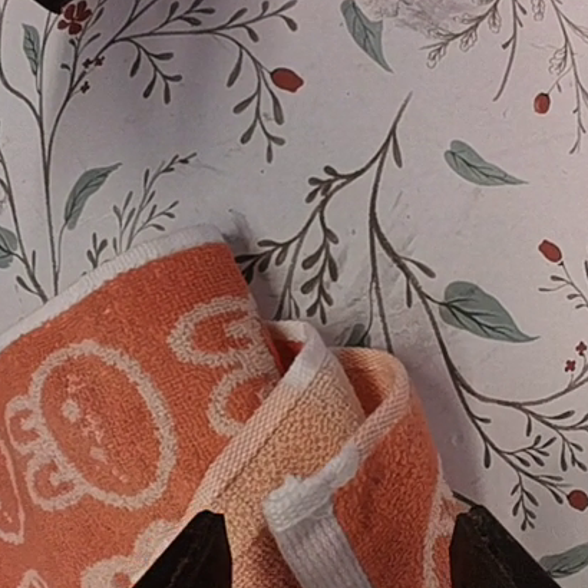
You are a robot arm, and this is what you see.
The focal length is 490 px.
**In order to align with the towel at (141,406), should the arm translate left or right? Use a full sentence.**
Relative to the gripper, the towel at (141,406) is on the left.

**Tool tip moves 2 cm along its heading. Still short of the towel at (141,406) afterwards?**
Yes

